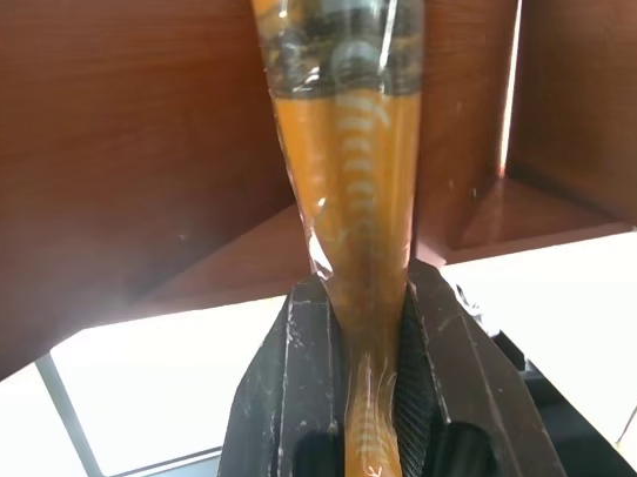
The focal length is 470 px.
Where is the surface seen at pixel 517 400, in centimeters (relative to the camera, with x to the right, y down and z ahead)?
(2.7, 2.2, 6.1)

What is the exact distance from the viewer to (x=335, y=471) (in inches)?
2.33

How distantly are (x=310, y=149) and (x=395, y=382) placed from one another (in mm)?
43

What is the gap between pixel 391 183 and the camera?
65mm

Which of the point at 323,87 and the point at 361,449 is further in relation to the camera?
the point at 361,449

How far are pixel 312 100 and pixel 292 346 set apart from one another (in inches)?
1.35

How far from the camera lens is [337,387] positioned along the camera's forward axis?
6.2 cm

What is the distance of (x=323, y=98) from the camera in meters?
0.06

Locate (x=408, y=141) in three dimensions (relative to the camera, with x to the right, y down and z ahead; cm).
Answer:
(1.2, -1.3, 6.5)

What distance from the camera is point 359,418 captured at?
0.08 metres

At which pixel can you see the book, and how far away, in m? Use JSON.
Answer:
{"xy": [353, 207], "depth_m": 0.065}

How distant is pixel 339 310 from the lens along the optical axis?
74 millimetres

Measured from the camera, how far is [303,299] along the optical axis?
7.6cm

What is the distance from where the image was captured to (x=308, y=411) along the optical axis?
5.9 cm

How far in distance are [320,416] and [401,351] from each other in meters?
0.02

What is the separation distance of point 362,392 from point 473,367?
0.074 feet

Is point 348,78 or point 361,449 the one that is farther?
point 361,449

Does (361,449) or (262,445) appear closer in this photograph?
(262,445)
